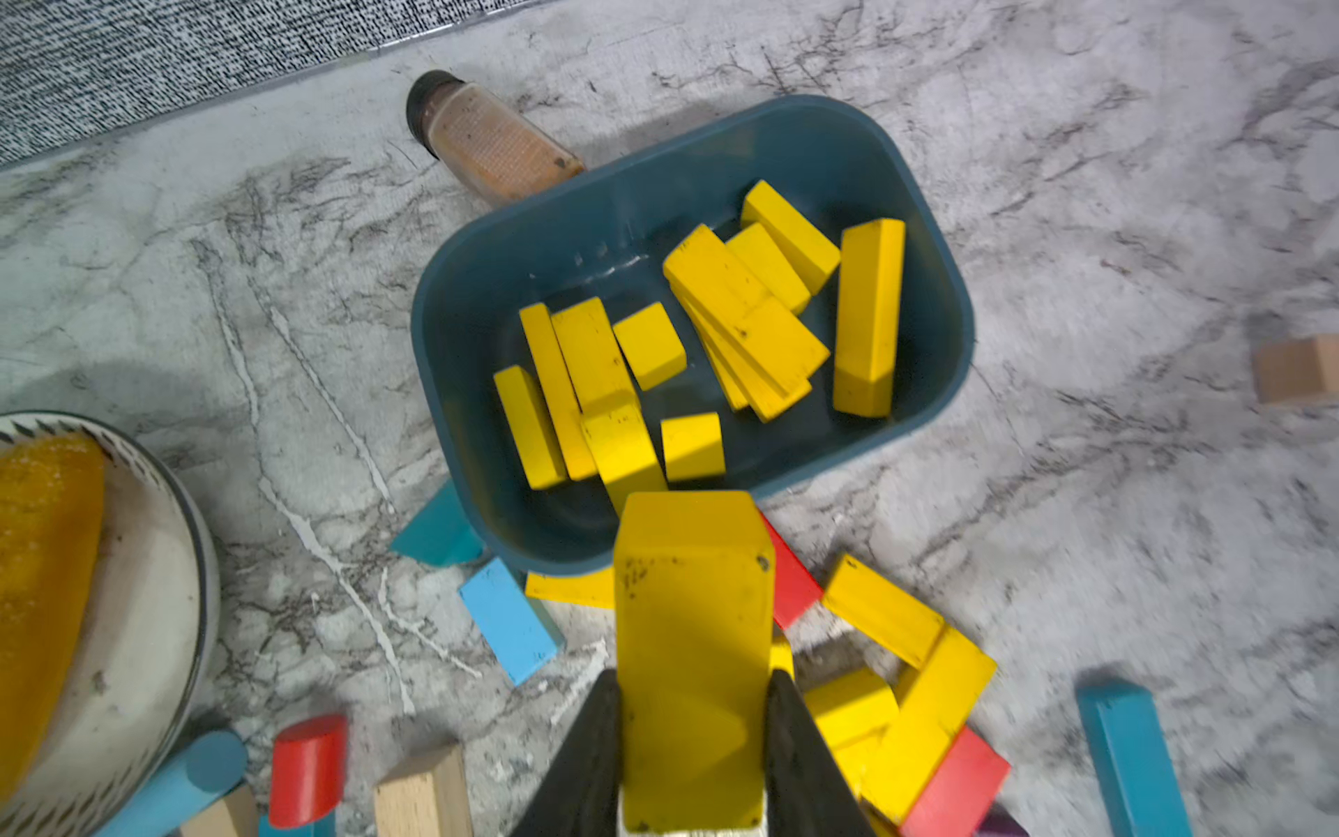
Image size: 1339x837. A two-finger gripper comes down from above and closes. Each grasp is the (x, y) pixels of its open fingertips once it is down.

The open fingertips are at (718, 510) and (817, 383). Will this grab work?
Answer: No

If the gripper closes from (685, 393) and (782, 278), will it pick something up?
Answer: Yes

